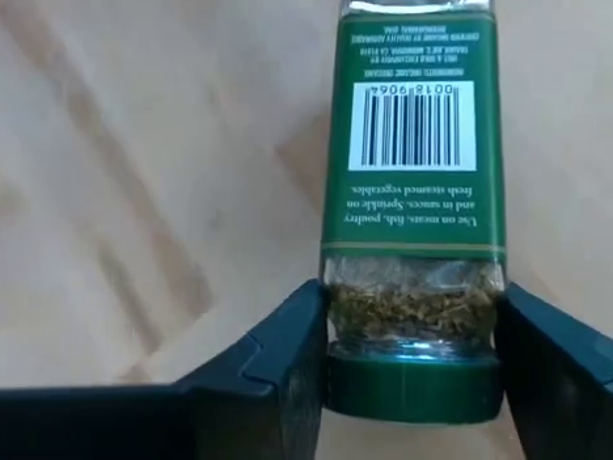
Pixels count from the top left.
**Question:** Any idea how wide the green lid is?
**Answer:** Around 1.3 centimetres across.

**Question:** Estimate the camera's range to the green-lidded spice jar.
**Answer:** It's roughly 9.4 centimetres from the lens.

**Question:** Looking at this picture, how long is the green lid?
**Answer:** About 3.7 centimetres.

